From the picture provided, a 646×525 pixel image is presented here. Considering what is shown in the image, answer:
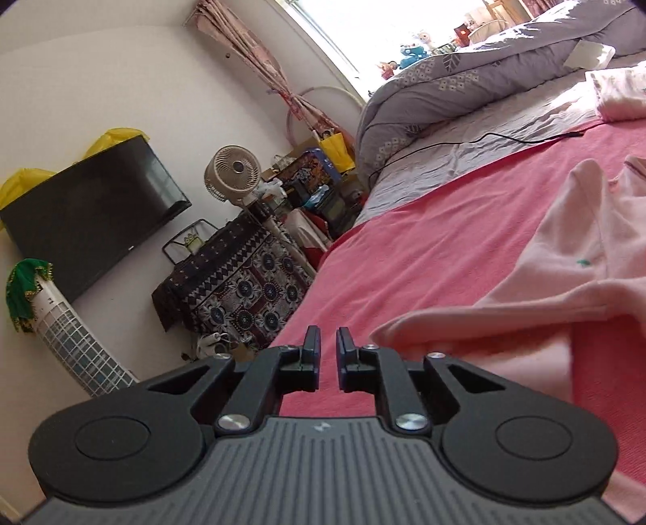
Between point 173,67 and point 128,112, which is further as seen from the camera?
point 173,67

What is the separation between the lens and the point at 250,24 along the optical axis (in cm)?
201.5

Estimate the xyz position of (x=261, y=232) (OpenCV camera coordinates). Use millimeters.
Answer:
(-323, -155, 1502)

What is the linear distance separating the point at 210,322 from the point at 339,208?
1.181 meters

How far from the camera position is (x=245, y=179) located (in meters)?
1.365

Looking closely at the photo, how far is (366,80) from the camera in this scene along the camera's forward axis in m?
2.709

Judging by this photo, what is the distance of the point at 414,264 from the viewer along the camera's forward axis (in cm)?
30.6

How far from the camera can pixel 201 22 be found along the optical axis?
1.925 meters

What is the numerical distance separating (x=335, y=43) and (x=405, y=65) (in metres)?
0.789

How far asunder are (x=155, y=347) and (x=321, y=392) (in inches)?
48.32

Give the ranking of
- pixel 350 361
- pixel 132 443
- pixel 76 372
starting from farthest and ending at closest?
pixel 76 372
pixel 350 361
pixel 132 443

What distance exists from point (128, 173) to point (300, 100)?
5.216 feet

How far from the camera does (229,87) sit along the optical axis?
219.6 cm

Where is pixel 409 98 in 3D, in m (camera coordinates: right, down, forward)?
(0.276, -0.539, 0.854)

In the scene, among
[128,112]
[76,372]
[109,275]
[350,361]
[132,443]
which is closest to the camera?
[132,443]

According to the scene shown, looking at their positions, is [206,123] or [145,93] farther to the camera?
[206,123]

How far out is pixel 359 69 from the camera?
8.798 ft

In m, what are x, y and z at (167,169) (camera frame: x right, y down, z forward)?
(-0.910, -0.547, 1.520)

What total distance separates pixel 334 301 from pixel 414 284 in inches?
3.48

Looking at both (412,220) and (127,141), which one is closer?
(412,220)

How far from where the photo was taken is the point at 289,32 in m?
2.018

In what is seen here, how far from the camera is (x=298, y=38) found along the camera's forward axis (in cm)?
203.9

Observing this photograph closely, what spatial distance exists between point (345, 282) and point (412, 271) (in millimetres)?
90
